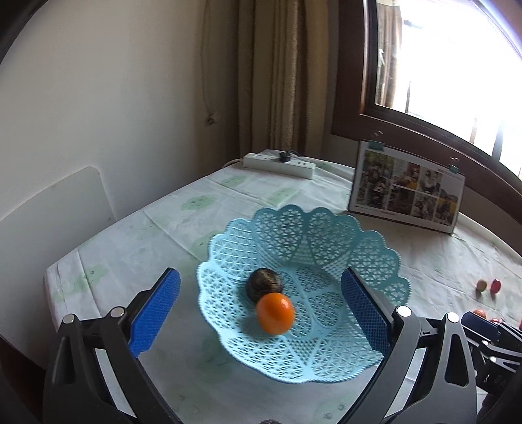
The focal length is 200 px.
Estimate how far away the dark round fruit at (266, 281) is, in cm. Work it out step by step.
True size ≈ 4.0 cm
Endpoints: (245, 292), (279, 276)
Size in the image = √((279 - 245)² + (292 - 276)²) = 38 px
Distance = focal length · true size / size in the image = 200 · 4.0 / 38 = 21.1 cm
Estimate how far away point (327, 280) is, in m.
0.229
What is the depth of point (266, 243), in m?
0.256
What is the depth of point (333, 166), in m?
0.533
